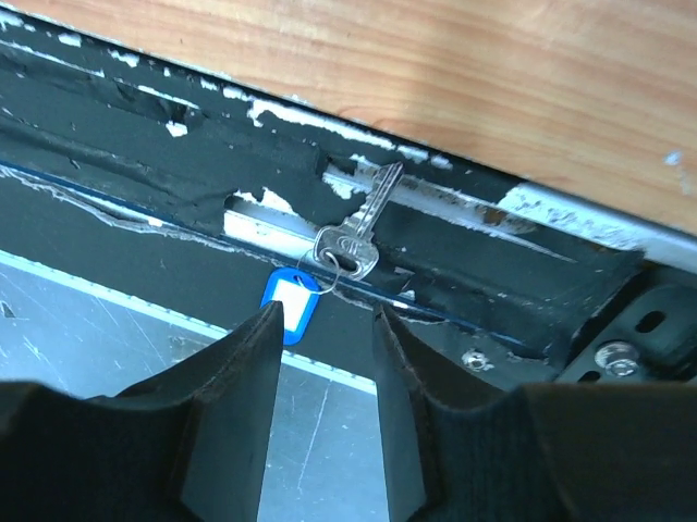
So how far away from us is the spot at pixel <435, 321> in this picture? Measure in m. -> 0.173m
So how far away from us is the spot at pixel <292, 333> in this picture? Measure in m. -> 0.197m
So how far away from us is the spot at pixel <463, 228> in this picture? Measure in m. -> 0.149m
So how far away from us is the spot at pixel <578, 293> in this picture? Measure in m. -> 0.154m
So how far away from us is the spot at pixel <96, 117> in this picture? Measure in m. -> 0.156m
So how far away from us is the spot at pixel <509, 132> in this picture? Measure in m. -> 0.125m
what depth is the spot at pixel <134, 211> at
Measure in m. -> 0.175m
How far off is the spot at pixel <578, 293> from the spot at pixel <463, 228>? Measure in m. -> 0.050m
